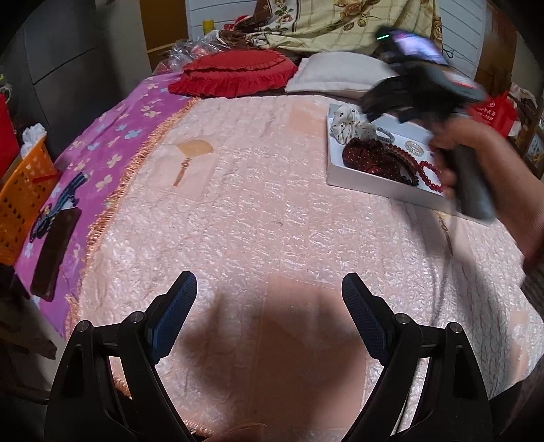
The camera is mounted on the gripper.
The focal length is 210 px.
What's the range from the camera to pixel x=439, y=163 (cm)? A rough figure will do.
The camera is 15 cm from pixel x=439, y=163.
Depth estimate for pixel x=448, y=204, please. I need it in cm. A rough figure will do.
About 22 cm.
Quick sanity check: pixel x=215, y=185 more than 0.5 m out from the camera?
no
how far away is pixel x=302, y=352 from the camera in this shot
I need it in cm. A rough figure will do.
It's roughly 15 cm from the lens.
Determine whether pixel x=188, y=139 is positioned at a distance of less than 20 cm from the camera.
no
